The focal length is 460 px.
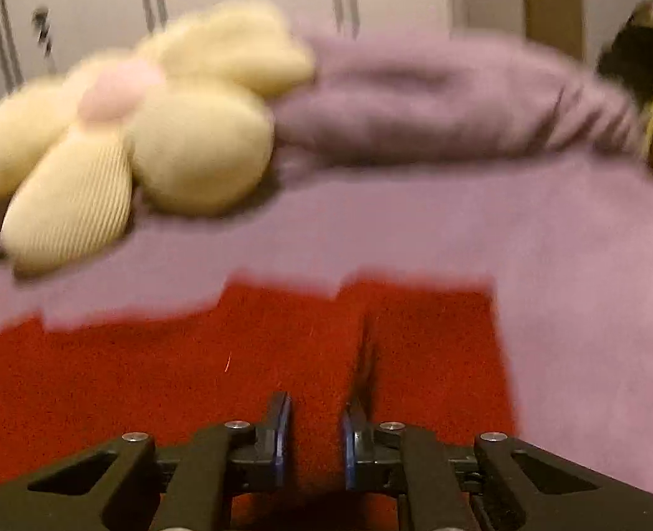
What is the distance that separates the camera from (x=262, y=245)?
0.42 metres

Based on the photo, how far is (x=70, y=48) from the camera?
1798 mm

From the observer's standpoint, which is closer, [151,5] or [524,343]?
[524,343]

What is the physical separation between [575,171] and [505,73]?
0.14 m

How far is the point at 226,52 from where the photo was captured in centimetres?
54.5

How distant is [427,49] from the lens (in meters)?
0.54

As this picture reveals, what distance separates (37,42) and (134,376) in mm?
2293

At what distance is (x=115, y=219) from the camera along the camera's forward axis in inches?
18.72

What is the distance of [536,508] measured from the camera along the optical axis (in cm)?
5.9

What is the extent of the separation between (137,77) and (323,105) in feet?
0.93

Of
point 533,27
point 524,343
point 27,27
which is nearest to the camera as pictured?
point 524,343

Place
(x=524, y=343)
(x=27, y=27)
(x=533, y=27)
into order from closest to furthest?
(x=524, y=343)
(x=27, y=27)
(x=533, y=27)

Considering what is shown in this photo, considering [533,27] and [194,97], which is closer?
[194,97]

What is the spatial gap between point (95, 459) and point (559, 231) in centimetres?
38.1

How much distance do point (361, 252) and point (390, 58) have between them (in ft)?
1.01

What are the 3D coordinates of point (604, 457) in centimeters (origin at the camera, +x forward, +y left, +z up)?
(18.2, -13.6, -9.0)

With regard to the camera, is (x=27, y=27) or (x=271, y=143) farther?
(x=27, y=27)

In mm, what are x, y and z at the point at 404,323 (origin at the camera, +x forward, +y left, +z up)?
(227, -38, -29)

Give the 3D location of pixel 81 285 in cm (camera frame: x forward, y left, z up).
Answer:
(41.3, 24.0, -1.6)

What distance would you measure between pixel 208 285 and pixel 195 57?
0.36m

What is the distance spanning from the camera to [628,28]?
1.53 m

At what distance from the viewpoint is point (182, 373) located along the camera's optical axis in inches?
9.87

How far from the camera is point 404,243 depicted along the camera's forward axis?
381mm
